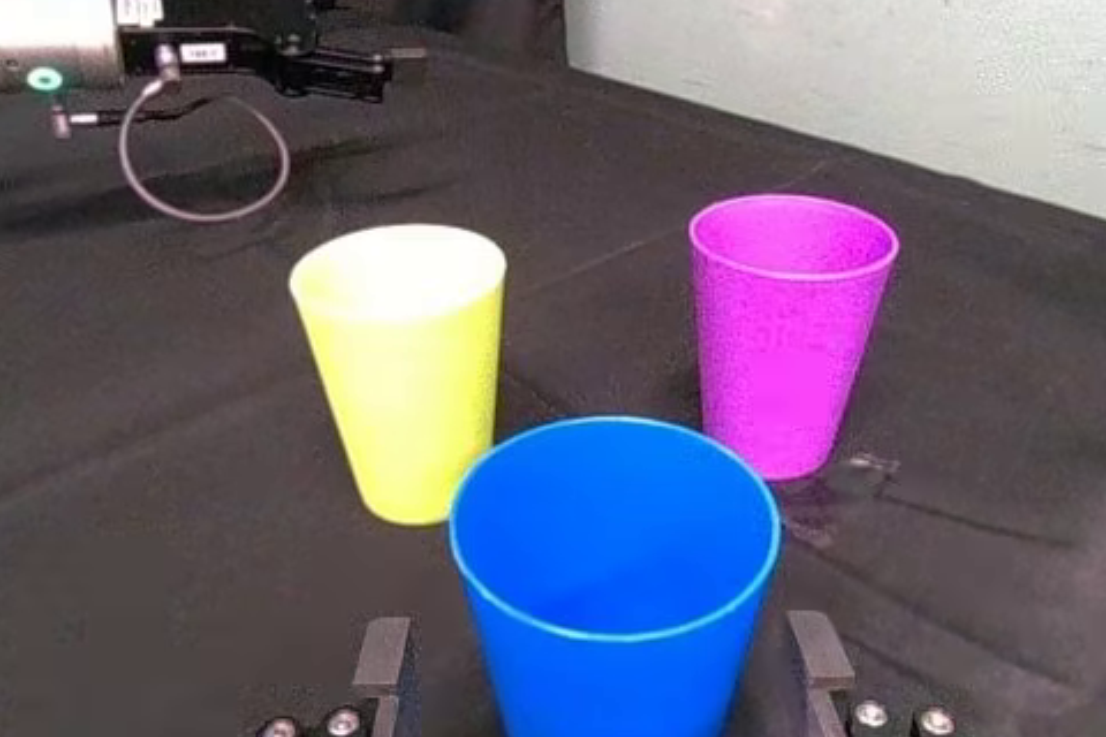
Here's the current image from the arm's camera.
Query: How wide do my fingers need to spread to hold the yellow-green cup at x=399, y=365 (metres)? Digits only.
Result: 0.053
Query: How much distance lies between the purple cup at x=786, y=330 and the yellow-green cup at x=399, y=365, point to point (metres)? Digits only.
Result: 0.114
Query: Work out how far the blue cup at x=618, y=606 is from the camera's viewpoint. [metres] Digits only.
Result: 0.226
Query: Quick question, how long is the yellow-green cup at x=399, y=365 (metres)? Digits only.
Result: 0.097
